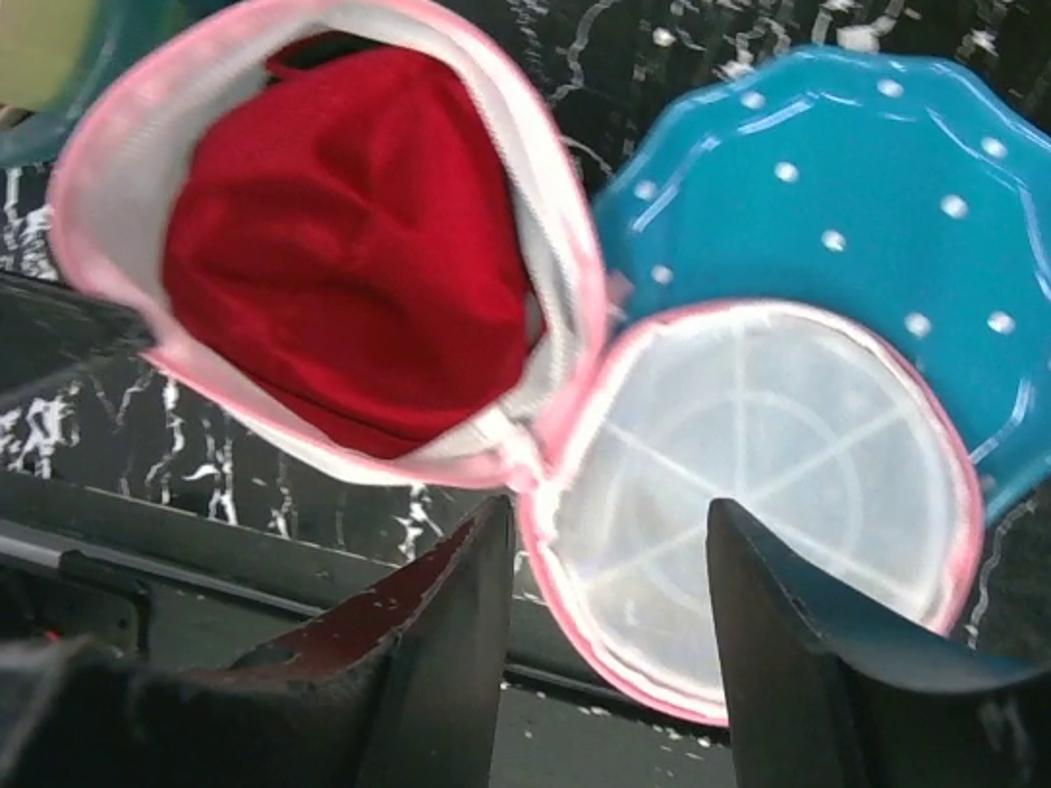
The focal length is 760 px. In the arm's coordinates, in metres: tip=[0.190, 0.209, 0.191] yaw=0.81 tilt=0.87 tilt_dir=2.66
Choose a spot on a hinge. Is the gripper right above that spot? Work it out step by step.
Hinge: pixel (528, 464)
Going straight down, the gripper lands at: (741, 446)
Offset right in the picture: about -0.072 m
Offset up in the picture: about -0.003 m
Picture right, in the arm's axes = (cos(yaw), sin(yaw)) = (cos(0.81), sin(0.81)) = (0.689, 0.724)
Picture up, in the arm's axes = (-sin(yaw), cos(yaw)) = (-0.724, 0.689)
Move = offset right * picture right + offset up * picture up = -0.072 * (0.689, 0.724) + (-0.003) * (-0.724, 0.689) = (-0.047, -0.054) m
New position = tip + move = (0.190, 0.209) + (-0.047, -0.054) = (0.143, 0.155) m
Distance to move = sqrt((-0.047)^2 + (-0.054)^2) = 0.072 m
Lined up (within 0.02 m)? 0.072 >= 0.02, so no
